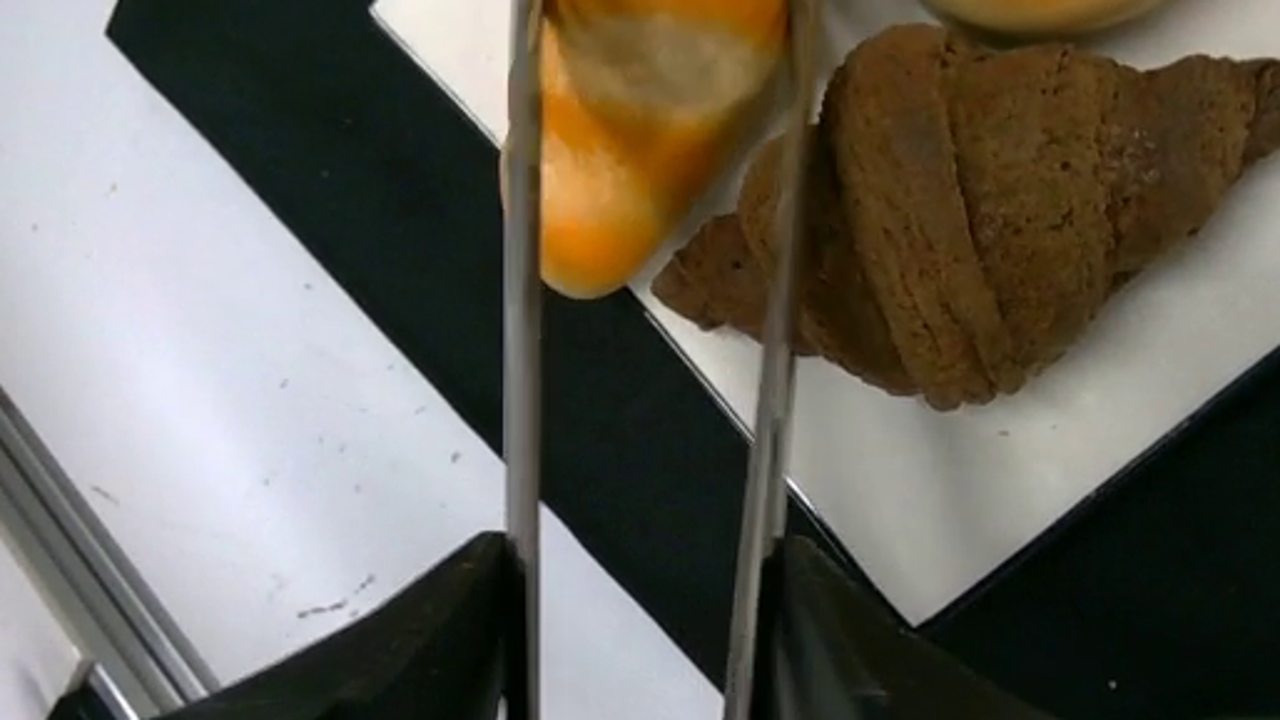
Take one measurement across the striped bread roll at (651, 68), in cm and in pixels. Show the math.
Physical span ≈ 4.8 cm
Edges: (544, 68), (773, 68)
Apparent span = 773 − 544 = 229 px
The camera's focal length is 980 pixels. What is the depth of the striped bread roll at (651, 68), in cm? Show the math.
Depth = focal length × physical span / apparent span = 980 × 4.8 / 229 = 20.5 cm
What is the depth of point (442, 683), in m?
0.108
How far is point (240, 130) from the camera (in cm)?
30.5
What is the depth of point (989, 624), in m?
0.218
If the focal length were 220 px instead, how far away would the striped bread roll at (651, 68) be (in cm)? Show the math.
Depth = focal length × physical span / apparent span = 220 × 4.8 / 229 = 4.6 cm
